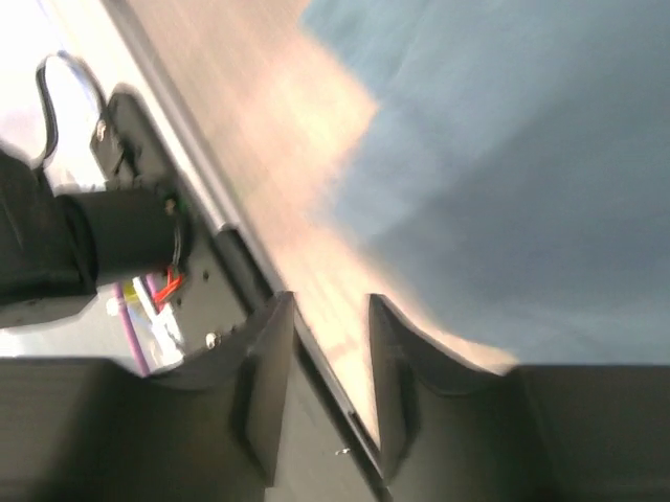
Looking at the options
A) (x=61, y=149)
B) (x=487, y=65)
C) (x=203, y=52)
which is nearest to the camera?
(x=487, y=65)

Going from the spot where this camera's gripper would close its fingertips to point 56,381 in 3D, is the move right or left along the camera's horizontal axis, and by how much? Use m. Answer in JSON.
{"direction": "left", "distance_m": 0.021}

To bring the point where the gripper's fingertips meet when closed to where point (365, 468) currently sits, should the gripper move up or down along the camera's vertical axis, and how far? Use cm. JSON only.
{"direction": "down", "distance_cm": 10.5}

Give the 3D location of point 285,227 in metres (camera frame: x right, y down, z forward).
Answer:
(-0.029, -0.013, 0.231)

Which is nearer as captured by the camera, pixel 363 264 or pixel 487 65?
pixel 487 65

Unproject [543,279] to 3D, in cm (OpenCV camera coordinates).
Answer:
(8.0, 1.1, 15.8)

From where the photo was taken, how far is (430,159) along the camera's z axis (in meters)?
0.174

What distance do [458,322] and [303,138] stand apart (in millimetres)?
118

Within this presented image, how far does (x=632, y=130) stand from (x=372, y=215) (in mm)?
105

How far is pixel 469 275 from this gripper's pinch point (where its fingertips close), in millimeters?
65

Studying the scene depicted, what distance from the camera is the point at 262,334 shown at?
98 mm

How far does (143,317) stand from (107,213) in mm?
127

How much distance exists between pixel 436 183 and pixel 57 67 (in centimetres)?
34.8

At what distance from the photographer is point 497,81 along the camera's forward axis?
0.153 meters

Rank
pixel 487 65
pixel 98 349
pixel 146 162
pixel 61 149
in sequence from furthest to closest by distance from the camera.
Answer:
pixel 98 349, pixel 61 149, pixel 146 162, pixel 487 65

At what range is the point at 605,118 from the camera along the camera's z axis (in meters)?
0.137

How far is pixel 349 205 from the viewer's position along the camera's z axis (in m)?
0.203

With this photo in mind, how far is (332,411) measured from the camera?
237mm

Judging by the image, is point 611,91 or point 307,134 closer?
point 611,91

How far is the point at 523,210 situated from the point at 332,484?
0.650 ft

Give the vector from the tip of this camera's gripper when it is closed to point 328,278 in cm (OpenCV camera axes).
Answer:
(-0.2, -0.3, 7.1)

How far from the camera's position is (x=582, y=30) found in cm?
13.6

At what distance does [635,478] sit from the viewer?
0.097 feet

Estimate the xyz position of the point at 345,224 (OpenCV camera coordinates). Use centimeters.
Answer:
(0.5, -1.3, 20.7)

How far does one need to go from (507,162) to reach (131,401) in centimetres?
15.5

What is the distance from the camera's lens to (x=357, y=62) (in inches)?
7.27

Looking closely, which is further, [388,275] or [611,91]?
[388,275]
